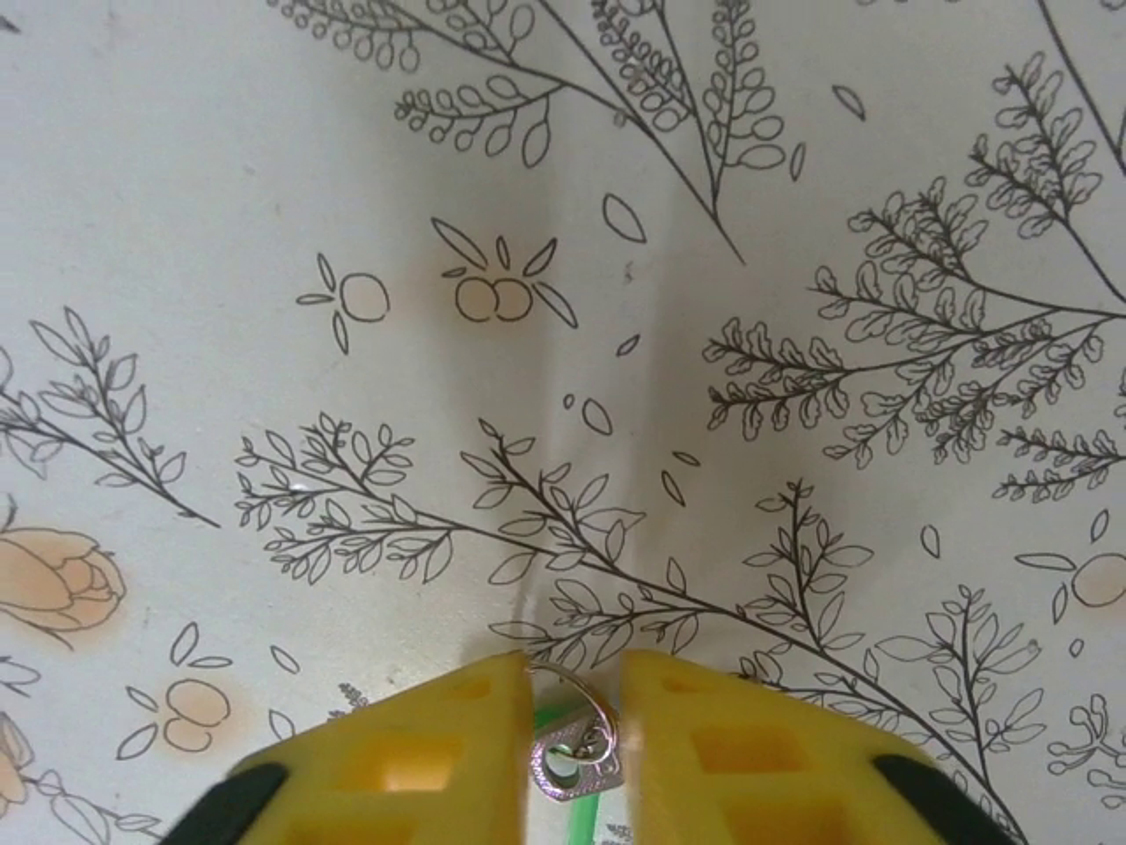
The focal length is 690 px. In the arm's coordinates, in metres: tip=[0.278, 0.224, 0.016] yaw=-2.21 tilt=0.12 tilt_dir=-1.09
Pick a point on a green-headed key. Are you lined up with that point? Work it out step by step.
Green-headed key: at (577, 750)
Spot straight below the gripper: (574, 662)
Offset right in the image ≈ 0.001 m
Offset up in the image ≈ -0.016 m
Image right, in the arm's axes = (cos(yaw), sin(yaw)) = (cos(-2.21), sin(-2.21)) = (-0.597, -0.803)
Image up, in the arm's axes = (-sin(yaw), cos(yaw)) = (0.803, -0.597)
Move = offset right * image right + offset up * image up = 0.001 * (-0.597, -0.803) + (-0.016) * (0.803, -0.597) = (-0.013, 0.009) m
Goal = tip + move = (0.278, 0.224) + (-0.013, 0.009) = (0.265, 0.233) m
Length of the move = sqrt((-0.013)^2 + 0.009^2) = 0.016 m
Lined up (within 0.02 m)? 0.016 < 0.02, so yes
